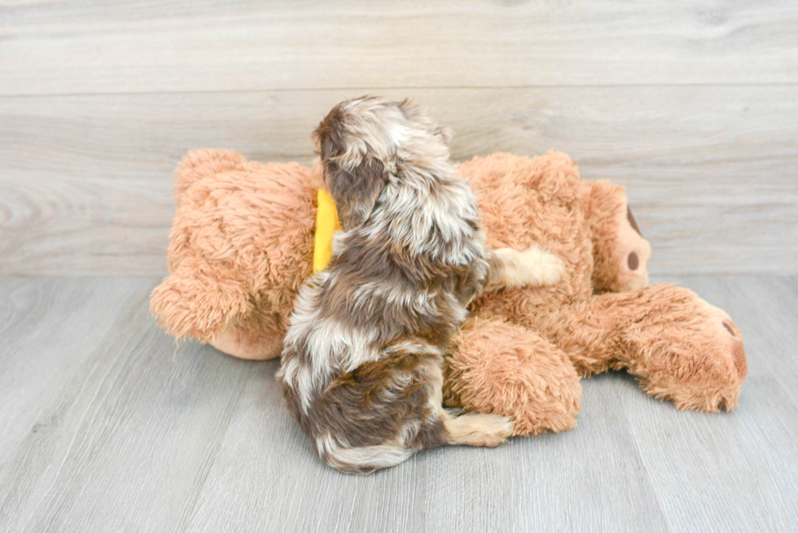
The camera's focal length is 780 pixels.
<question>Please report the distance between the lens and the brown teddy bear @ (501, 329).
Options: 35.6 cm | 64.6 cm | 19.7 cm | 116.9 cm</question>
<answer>64.6 cm</answer>
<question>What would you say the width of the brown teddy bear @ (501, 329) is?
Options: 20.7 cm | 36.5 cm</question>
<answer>20.7 cm</answer>
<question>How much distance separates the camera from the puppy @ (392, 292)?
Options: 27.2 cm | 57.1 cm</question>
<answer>57.1 cm</answer>
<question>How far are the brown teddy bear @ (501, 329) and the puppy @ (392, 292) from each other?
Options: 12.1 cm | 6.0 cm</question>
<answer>12.1 cm</answer>
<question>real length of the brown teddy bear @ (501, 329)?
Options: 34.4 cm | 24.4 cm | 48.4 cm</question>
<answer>48.4 cm</answer>
